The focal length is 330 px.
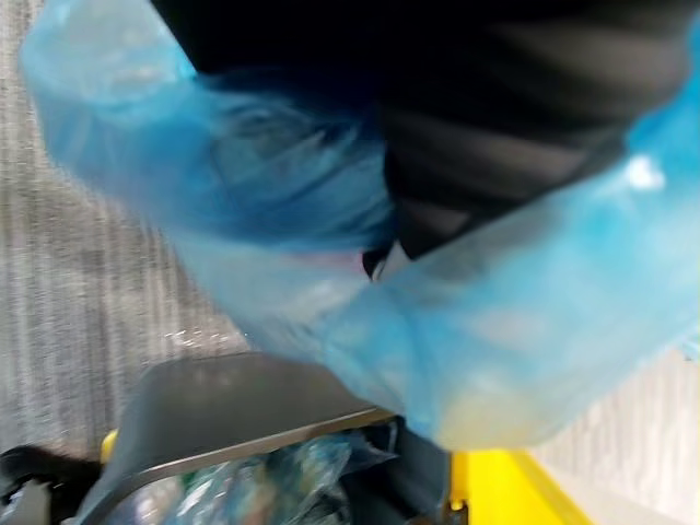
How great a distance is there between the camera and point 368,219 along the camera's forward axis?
7.6 cm

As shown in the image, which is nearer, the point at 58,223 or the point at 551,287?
the point at 551,287

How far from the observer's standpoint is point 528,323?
0.065 meters

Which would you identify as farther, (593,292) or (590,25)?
(593,292)

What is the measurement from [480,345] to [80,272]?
1.883 feet

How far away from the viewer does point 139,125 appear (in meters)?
0.084

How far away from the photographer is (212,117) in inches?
2.86

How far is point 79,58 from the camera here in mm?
104

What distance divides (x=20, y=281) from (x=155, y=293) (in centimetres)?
15.5

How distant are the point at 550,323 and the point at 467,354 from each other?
1.8 cm

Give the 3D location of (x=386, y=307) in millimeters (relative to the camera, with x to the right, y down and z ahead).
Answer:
(6, 8, 78)

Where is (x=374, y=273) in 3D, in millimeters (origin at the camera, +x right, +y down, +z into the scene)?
(3, 0, 79)

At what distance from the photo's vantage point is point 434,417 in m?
0.084

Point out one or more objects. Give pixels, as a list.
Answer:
- blue bag (327, 295)

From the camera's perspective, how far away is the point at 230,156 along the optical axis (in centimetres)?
7.6

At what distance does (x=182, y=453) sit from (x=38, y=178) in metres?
0.481

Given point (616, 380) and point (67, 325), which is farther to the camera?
point (67, 325)

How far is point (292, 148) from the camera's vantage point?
0.071m
